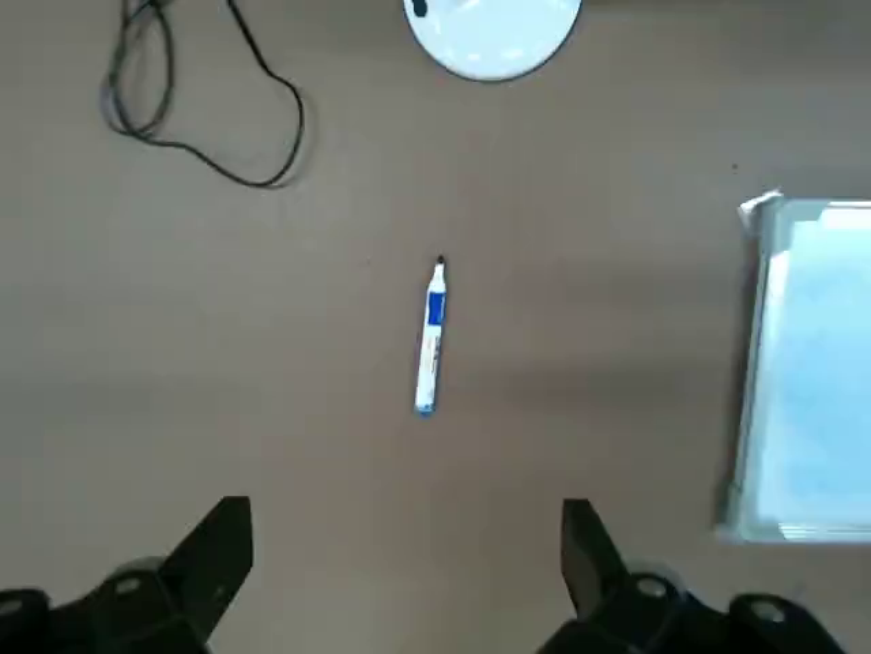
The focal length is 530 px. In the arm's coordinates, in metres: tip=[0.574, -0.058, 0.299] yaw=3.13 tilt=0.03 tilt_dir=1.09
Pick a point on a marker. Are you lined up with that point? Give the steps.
Marker: pixel (437, 292)
Going straight down, the gripper lands at: (437, 342)
Offset right in the image ≈ 0.000 m
Offset up in the image ≈ 0.042 m
Image right, in the arm's axes = (cos(yaw), sin(yaw)) = (cos(3.13), sin(3.13)) = (-1.000, 0.012)
Image up, in the arm's axes = (-sin(yaw), cos(yaw)) = (-0.012, -1.000)
Move = offset right * image right + offset up * image up = 0.000 * (-1.000, 0.012) + 0.042 * (-0.012, -1.000) = (-0.001, -0.042) m
Goal = tip + move = (0.574, -0.058) + (-0.001, -0.042) = (0.573, -0.100) m
Length of the move = sqrt((-0.001)^2 + (-0.042)^2) = 0.042 m
Lined up (within 0.02 m)? 0.042 >= 0.02, so no
